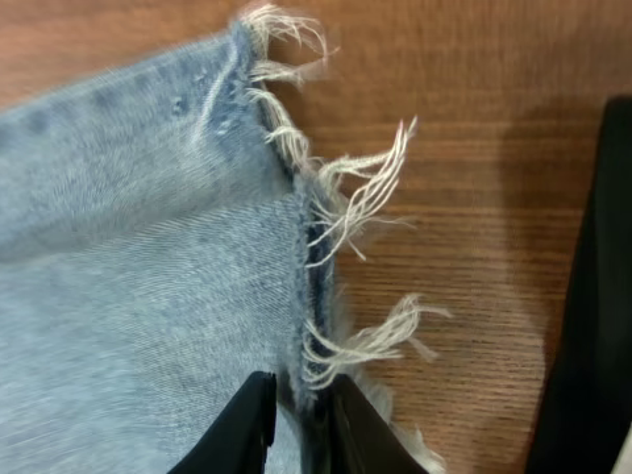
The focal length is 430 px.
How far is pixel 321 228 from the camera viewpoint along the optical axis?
13.4 cm

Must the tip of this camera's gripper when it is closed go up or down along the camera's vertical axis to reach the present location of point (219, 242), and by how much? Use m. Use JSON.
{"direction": "up", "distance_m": 0.033}

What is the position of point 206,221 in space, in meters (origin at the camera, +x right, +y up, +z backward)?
(-0.036, 0.005, -0.137)

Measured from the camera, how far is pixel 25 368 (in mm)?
148

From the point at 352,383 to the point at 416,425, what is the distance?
6.7 cm

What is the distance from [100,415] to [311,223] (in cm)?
9.9

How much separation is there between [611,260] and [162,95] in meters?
0.140

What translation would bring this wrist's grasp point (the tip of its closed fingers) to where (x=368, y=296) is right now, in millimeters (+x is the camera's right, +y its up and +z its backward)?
(21, 15, -43)

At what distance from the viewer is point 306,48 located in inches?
5.42

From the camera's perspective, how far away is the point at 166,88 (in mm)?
140

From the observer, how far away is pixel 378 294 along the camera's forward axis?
0.450 feet

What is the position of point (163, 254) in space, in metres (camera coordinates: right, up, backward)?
(-0.051, -0.006, -0.140)

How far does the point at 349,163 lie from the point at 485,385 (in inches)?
3.19

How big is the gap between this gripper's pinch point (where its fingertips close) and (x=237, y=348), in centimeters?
4.8

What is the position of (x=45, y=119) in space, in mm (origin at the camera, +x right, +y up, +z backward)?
(-95, 42, -146)

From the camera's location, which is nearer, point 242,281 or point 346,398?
point 346,398

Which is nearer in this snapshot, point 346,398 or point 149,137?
point 346,398

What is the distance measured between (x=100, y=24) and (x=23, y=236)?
8.0 centimetres

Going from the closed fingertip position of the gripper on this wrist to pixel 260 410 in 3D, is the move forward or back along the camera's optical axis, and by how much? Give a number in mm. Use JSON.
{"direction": "back", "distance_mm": 18}

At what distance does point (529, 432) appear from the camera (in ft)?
0.437

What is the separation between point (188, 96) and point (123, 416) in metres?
0.111

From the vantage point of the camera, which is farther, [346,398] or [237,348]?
[237,348]

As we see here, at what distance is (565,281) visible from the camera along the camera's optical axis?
131mm

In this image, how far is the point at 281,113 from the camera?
135 mm

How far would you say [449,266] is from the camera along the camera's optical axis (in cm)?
13.5
